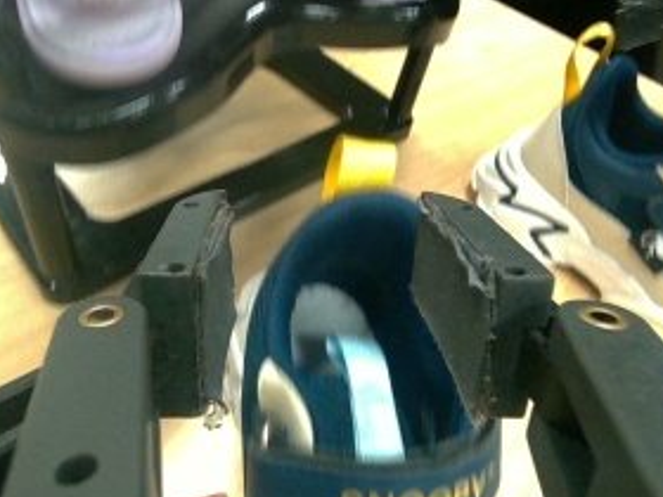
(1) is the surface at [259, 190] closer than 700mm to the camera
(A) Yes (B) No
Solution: A
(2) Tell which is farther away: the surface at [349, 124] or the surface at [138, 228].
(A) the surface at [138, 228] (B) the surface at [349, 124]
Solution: B
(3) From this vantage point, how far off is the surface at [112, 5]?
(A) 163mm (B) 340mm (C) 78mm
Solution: A
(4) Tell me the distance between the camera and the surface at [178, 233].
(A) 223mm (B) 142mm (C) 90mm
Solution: C
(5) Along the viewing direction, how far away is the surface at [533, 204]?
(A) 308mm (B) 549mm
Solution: A
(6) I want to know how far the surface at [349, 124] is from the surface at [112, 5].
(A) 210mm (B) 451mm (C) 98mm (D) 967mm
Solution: A
